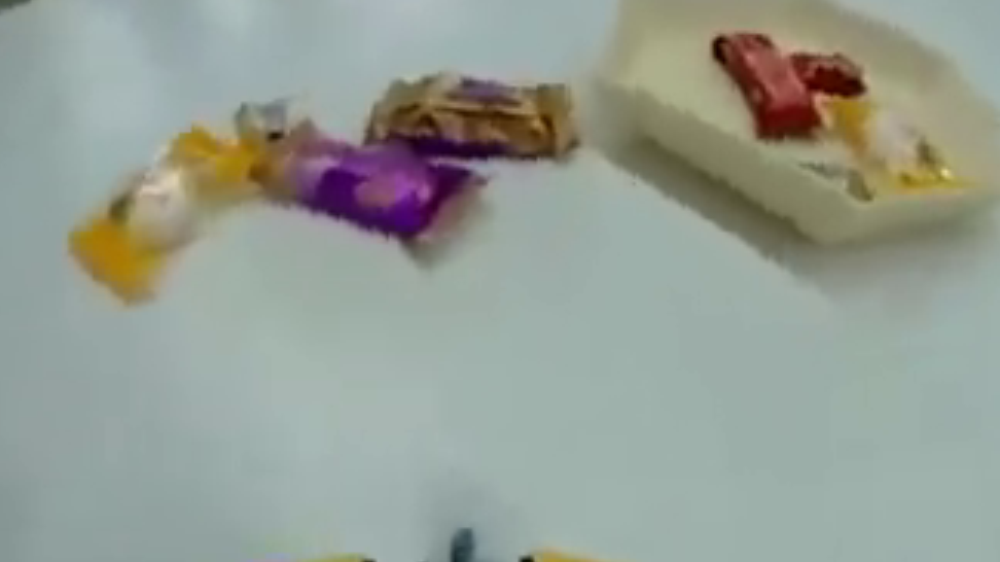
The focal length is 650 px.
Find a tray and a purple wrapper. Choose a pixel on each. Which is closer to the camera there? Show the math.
Tray: pixel (662, 32), depth ≈ 31.7 cm
Purple wrapper: pixel (371, 186), depth ≈ 22.3 cm
Comparison: 22.3 < 31.7
Answer: purple wrapper
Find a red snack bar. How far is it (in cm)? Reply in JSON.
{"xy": [785, 109], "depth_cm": 25.3}
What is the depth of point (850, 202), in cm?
18.6
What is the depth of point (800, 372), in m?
0.172
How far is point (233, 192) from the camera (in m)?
0.240
